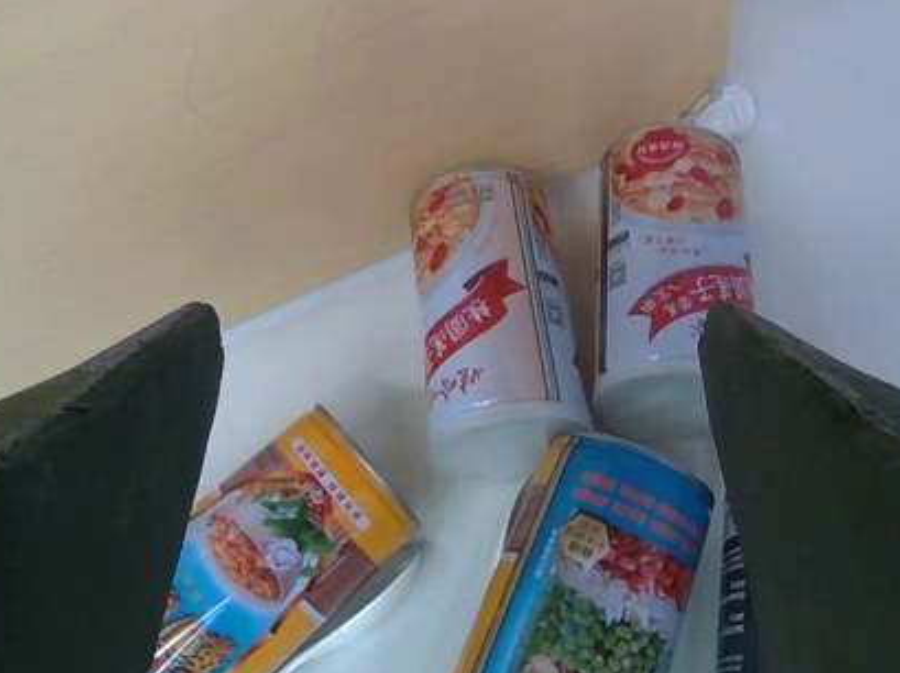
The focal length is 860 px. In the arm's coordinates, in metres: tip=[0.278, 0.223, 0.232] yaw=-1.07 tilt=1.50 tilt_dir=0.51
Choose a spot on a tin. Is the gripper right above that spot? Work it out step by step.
Tin: at (566, 658)
Where the gripper would land: (545, 556)
Offset right in the picture ≈ 0.005 m
Offset up in the picture ≈ -0.031 m
Picture right, in the arm's axes = (cos(yaw), sin(yaw)) = (cos(-1.07), sin(-1.07)) = (0.480, -0.877)
Picture up, in the arm's axes = (-sin(yaw), cos(yaw)) = (0.877, 0.480)
Move = offset right × picture right + offset up × picture up = 0.005 × (0.480, -0.877) + (-0.031) × (0.877, 0.480) = (-0.025, -0.019) m
Goal = tip + move = (0.278, 0.223) + (-0.025, -0.019) = (0.253, 0.204) m
Distance to move = √((-0.025)² + (-0.019)²) = 0.031 m
Lined up (within 0.02 m)? 0.031 ≥ 0.02, so no
